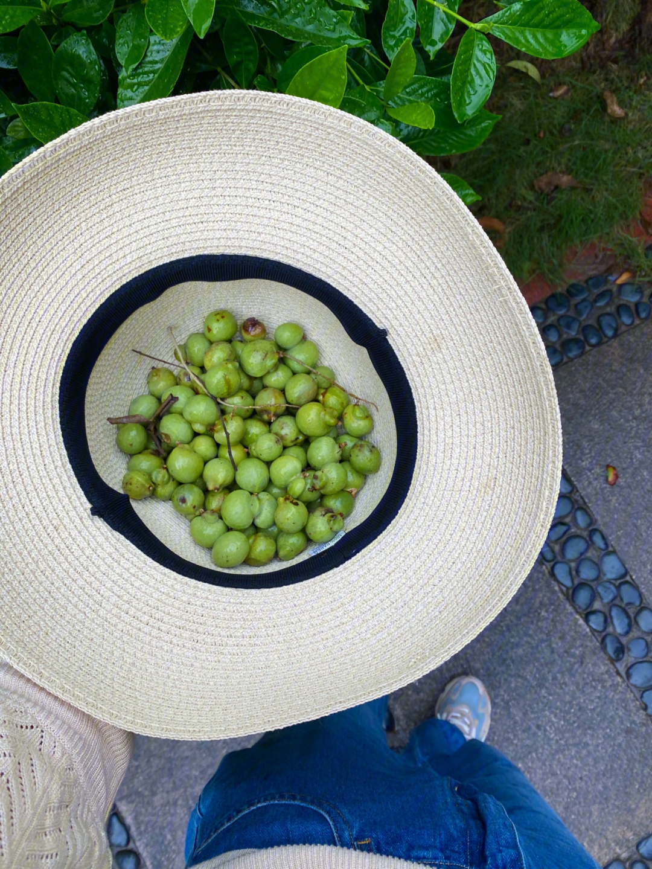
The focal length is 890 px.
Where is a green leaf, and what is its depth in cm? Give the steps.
Pixel: (450, 134)
Edges: (404, 142), (499, 118)
Apparent size = √((499 − 404)² + (142 − 118)²) = 98 px
Actual size ≈ 6.4 cm
Distance = focal length × actual size ÷ apparent size = 890 × 6.4 ÷ 98 = 58.1 cm
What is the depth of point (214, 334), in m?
0.621
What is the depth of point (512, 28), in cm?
50.7
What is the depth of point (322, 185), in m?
0.547
